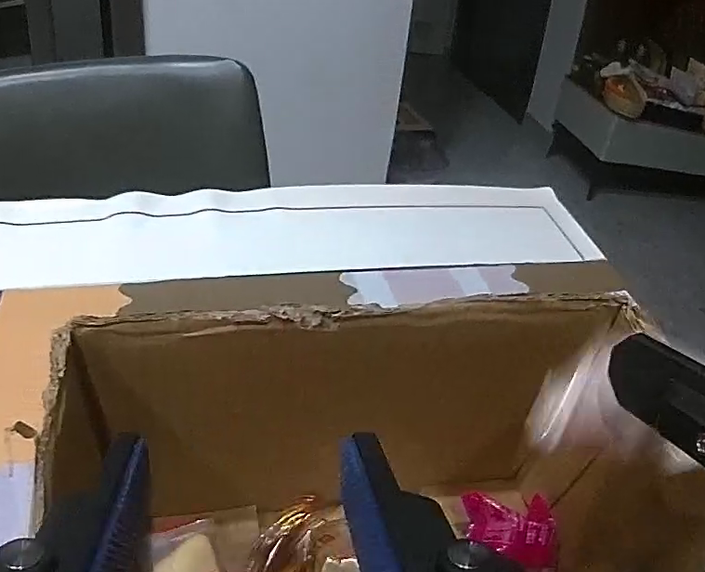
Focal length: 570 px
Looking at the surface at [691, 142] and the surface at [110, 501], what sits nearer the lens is the surface at [110, 501].
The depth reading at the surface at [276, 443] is 23.7 cm.
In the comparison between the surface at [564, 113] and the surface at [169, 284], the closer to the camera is the surface at [169, 284].
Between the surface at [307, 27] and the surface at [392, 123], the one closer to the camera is the surface at [307, 27].
